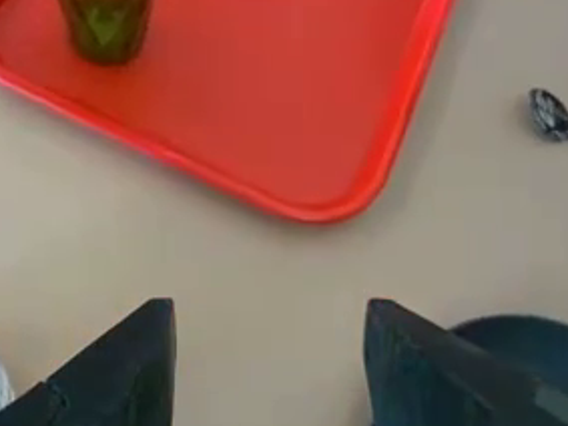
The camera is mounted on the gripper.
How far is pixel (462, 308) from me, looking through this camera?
51.4cm
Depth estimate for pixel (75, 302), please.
44.4cm
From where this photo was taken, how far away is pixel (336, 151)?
53.1cm
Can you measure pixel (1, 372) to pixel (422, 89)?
40.5cm
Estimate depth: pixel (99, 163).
48.2cm
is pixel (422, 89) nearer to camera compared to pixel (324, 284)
nope
